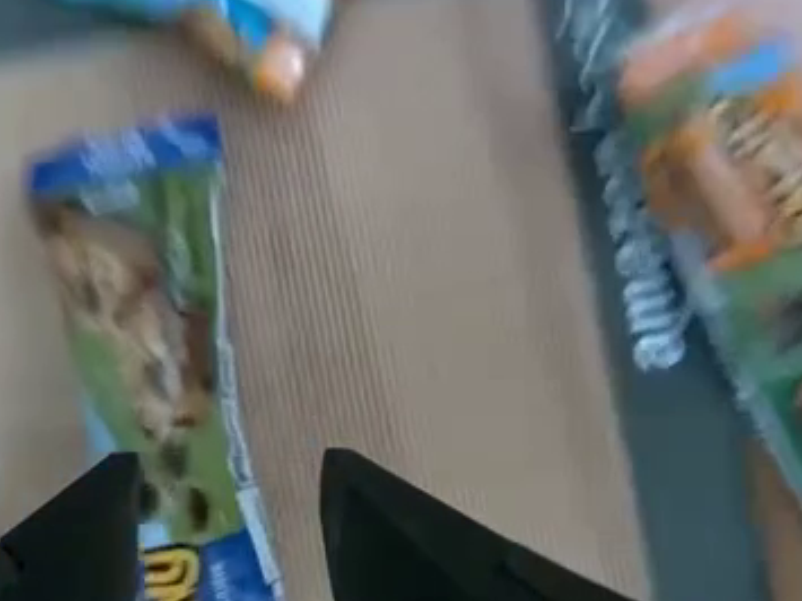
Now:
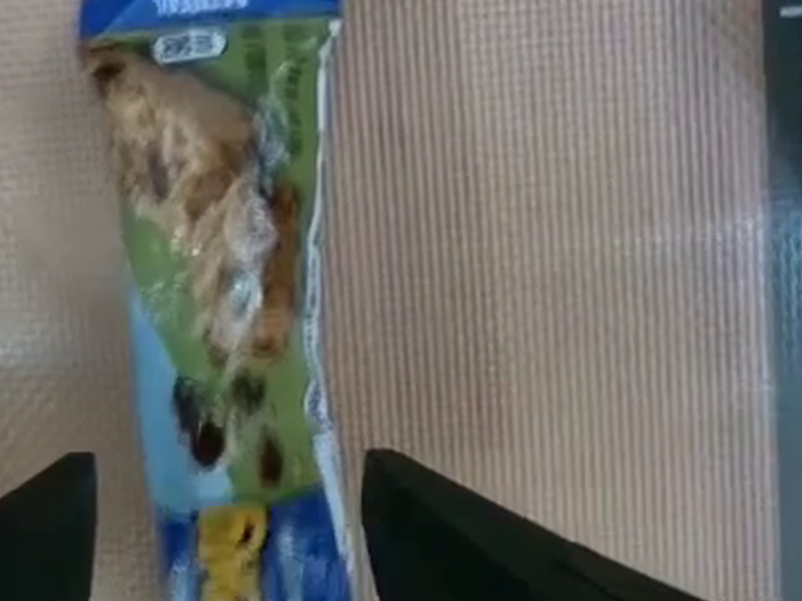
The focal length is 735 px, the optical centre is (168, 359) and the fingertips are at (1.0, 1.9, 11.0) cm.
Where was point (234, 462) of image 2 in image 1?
[168, 513]
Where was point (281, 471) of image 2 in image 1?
[208, 518]
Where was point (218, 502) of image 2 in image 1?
[157, 547]
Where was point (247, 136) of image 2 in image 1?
[158, 262]
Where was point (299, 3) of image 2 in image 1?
[191, 160]
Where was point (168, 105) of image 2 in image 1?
[95, 242]
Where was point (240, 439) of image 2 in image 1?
[172, 494]
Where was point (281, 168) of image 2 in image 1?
[187, 283]
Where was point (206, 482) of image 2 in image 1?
[146, 531]
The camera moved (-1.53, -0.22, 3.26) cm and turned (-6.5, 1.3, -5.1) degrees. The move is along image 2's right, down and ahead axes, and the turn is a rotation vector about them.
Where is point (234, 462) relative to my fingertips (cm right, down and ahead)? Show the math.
Same point in image 1: (168, 513)
Lens distortion: small
With the camera's turn undone = (168, 513) rotated by (6.5, -1.3, 5.1) degrees = (142, 426)
Disparity in x = 142 - 234 = -92 px
Pixels from centre = 142 - 168 = -26 px
Depth = (focal length × move right - pixels from centre × move ahead) / disparity = (735 × (-1.53) - (-26) × 3.26) / (-92) = (-1124.55 - (-84.76)) / (-92) = -1039.79 / (-92) = 11.3 cm
Right of the camera = (x - centre x) × depth / focal length = (234 - 168) × 11.3 / 735 = 1.0 cm
Down from the camera = (y - centre y) × depth / focal length = (462 - 359) × 11.3 / 735 = 1.6 cm
Offset = (right, down, depth) - fingertips = (1.0, 1.6, 11.3) - (1.0, 1.9, 11.0) = (0.0, -0.3, 0.3) cm
Is that point where the fingertips would close? yes
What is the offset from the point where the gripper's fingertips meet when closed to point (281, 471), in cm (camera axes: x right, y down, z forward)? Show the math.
Same point in image 1: (208, 518)
Lens distortion: small
With the camera's turn undone = (208, 518) rotated by (6.5, -1.3, 5.1) degrees = (180, 435)
Disparity in x = 180 - 281 = -101 px
Pixels from centre = 180 - 168 = 12 px
Depth = (focal length × move right - pixels from centre × move ahead) / disparity = (735 × (-1.53) - 12 × 3.26) / (-101) = (-1124.55 - 39.12) / (-101) = -1163.67 / (-101) = 11.5 cm
Right of the camera = (x - centre x) × depth / focal length = (281 - 168) × 11.5 / 735 = 1.8 cm
Down from the camera = (y - centre y) × depth / focal length = (471 - 359) × 11.5 / 735 = 1.8 cm
Offset = (right, down, depth) - fingertips = (1.8, 1.8, 11.5) - (1.0, 1.9, 11.0) = (0.8, -0.1, 0.5) cm
Is that point where the fingertips would close? maybe
